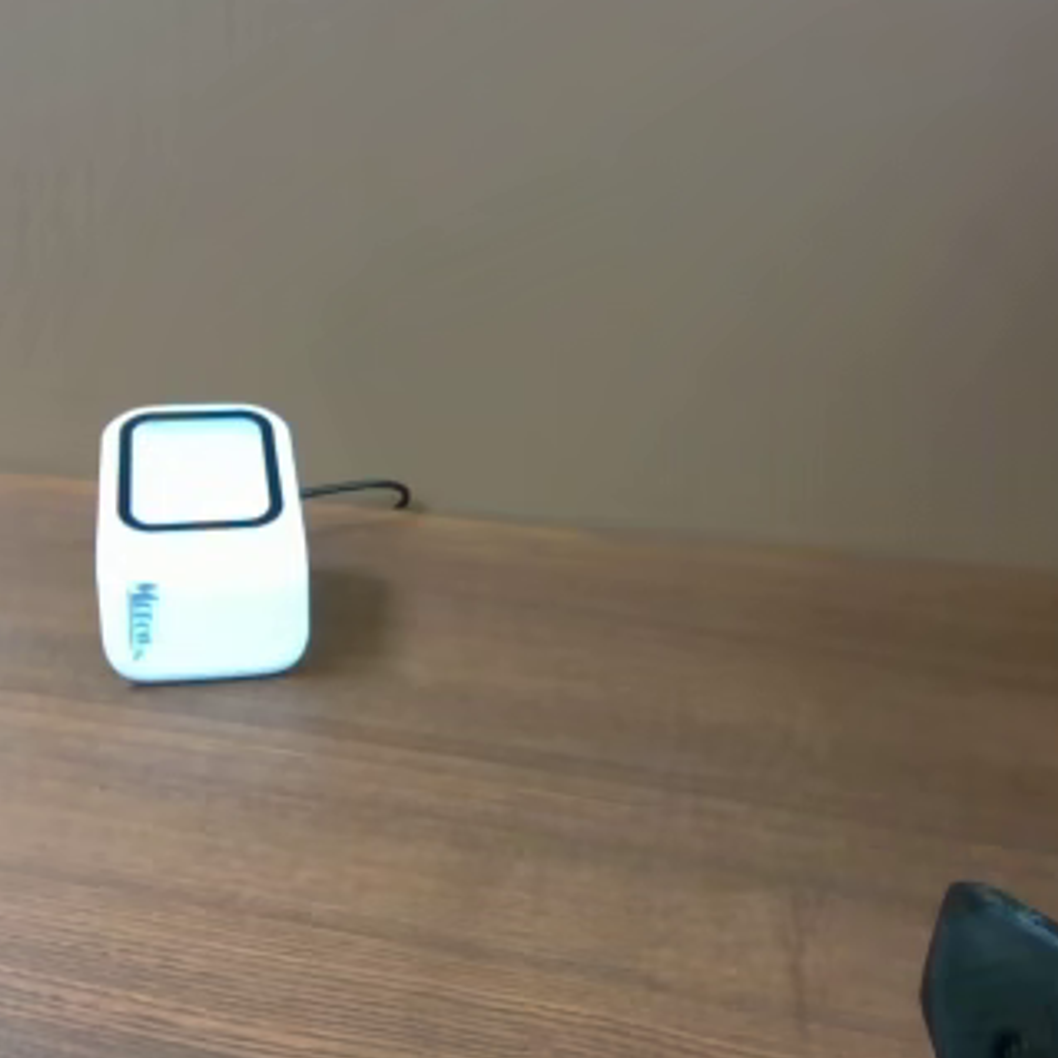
The width of the white scanner is 8.7 cm.
The depth of the white scanner is 46.0 cm.
